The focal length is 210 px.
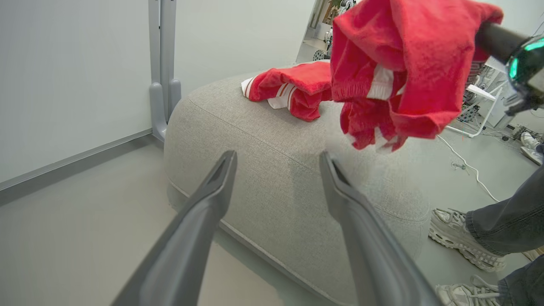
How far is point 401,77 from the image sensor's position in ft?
0.56

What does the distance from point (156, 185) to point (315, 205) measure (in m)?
0.50

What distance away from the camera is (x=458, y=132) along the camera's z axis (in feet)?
6.69

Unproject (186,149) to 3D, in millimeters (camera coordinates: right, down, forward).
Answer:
(-177, 7, 423)

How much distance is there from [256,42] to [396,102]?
922 millimetres

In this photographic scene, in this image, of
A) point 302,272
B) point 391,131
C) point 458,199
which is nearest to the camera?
point 391,131

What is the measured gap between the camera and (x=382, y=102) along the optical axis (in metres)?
0.20

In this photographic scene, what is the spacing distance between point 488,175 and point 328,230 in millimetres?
1797

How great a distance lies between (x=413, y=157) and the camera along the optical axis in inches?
16.17

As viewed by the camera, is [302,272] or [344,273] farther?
[302,272]

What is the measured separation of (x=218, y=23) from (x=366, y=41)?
0.70m

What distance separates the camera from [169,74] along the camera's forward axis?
66.3 centimetres

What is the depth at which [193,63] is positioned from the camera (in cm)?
72.5

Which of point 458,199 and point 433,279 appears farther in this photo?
point 458,199

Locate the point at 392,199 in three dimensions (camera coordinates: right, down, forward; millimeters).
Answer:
(187, 84, 325)

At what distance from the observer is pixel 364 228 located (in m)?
0.07

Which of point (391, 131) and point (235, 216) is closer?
point (391, 131)

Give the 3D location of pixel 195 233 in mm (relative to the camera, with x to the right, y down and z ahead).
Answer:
(-25, 28, 67)

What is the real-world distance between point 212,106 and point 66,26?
343 millimetres

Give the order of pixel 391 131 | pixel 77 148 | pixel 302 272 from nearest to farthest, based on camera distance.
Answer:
pixel 391 131, pixel 302 272, pixel 77 148

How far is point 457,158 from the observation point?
4.975 ft

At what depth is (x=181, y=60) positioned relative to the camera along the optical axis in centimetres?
67.8

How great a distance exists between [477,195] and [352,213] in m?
1.61
